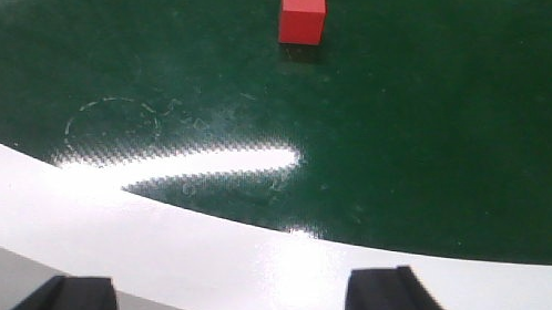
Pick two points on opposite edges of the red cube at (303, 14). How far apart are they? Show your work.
Actual span ~ 3.6 cm
Edges: (281, 13), (325, 16)
Span in the image = sqrt((325 - 281)**2 + (16 - 13)**2) = 44 px
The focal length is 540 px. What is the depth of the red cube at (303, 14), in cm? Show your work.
Depth = focal length * actual span / span in the image = 540 * 3.6 / 44 = 44.2 cm
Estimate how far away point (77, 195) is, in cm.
32.2
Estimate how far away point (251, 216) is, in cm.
36.2
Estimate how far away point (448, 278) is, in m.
0.298
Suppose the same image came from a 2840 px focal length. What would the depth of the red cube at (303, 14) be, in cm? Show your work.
Depth = focal length * actual span / span in the image = 2840 * 3.6 / 44 = 232.4 cm
